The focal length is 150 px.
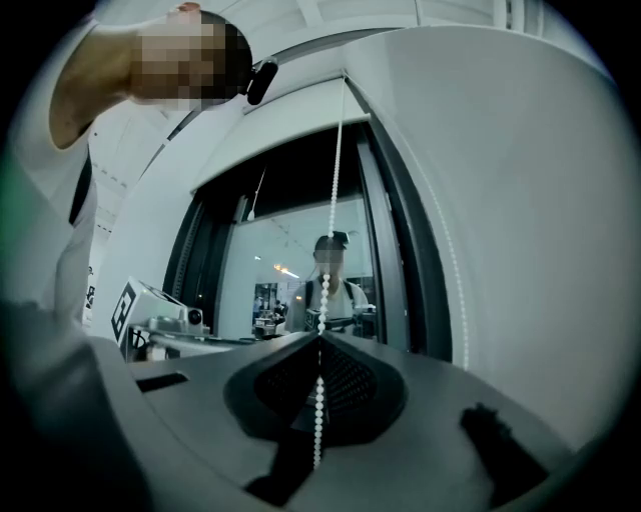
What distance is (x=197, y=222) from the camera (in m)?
0.506

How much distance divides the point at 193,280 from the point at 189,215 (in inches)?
10.48

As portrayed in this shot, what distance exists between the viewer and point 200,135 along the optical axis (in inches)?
19.94

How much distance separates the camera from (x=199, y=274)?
50.0 cm

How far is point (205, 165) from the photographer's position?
0.553 m

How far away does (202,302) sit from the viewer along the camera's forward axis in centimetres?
49.5

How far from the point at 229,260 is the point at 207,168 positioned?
1.423 ft

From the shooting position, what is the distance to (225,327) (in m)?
0.530

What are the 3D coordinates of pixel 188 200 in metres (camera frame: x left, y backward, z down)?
(0.560, -0.492, -0.232)

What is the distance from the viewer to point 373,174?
0.309m

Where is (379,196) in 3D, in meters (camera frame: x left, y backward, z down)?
(-0.116, -0.287, -0.121)

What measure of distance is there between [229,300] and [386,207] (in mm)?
647

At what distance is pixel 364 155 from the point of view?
337 millimetres

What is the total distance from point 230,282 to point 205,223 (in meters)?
0.275
